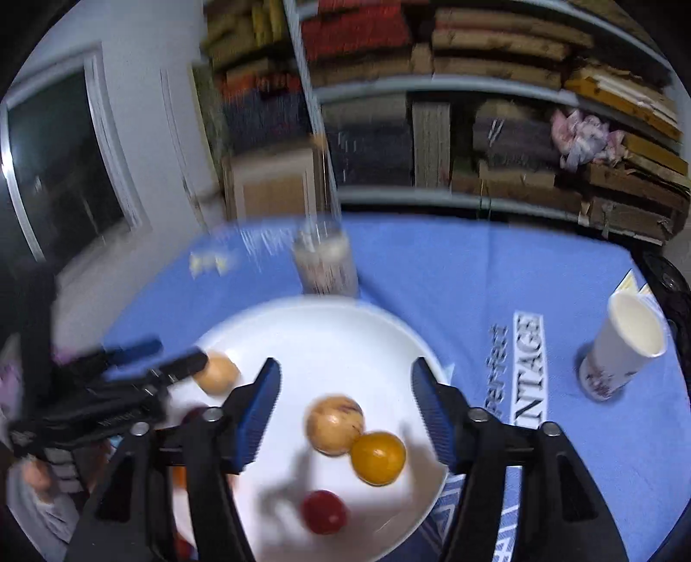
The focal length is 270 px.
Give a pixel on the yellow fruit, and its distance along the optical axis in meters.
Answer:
[378,457], 0.141 meters

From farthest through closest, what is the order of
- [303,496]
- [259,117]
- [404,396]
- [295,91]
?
[259,117] → [295,91] → [404,396] → [303,496]

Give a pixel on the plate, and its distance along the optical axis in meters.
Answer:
(346, 320), 0.255 meters

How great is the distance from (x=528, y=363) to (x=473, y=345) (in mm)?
59

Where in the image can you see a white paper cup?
[622, 349]

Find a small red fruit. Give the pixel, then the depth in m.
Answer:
(323, 512), 0.119 m

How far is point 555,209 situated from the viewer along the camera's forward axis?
2.760 feet

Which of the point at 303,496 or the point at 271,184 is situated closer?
the point at 303,496

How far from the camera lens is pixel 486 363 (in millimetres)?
215

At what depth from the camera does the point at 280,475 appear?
0.166 meters

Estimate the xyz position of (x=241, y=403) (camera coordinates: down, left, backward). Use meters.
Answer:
(0.038, 0.037, -0.083)

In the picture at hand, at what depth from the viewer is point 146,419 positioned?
0.105 metres

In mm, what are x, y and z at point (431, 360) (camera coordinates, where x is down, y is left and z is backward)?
(50, -65, -195)

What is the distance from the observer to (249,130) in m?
1.225

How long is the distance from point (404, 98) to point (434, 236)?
882mm

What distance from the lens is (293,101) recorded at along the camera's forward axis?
1.048m

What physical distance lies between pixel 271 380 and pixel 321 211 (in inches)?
46.25

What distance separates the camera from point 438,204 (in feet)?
3.657

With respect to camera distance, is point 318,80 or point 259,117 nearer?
point 318,80

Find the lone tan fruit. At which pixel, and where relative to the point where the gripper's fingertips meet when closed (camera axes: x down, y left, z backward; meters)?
(217,372), offset (0.035, 0.121, -0.089)

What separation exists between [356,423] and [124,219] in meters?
1.432

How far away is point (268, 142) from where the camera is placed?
4.063 feet
